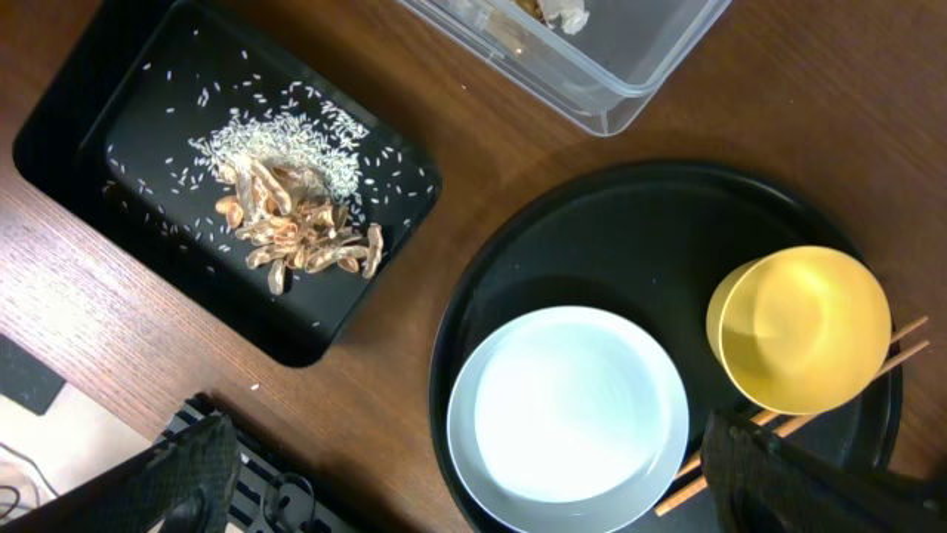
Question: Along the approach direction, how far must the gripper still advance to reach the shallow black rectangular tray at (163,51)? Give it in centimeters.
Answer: About 33.9 cm.

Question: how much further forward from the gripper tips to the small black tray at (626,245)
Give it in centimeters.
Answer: 28.0 cm forward.

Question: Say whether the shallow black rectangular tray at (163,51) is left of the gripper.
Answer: yes

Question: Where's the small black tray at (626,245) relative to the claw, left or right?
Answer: From what I can see, right.

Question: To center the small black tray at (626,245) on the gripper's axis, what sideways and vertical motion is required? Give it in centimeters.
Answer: You'd move 11.9 cm right and 7.9 cm down.

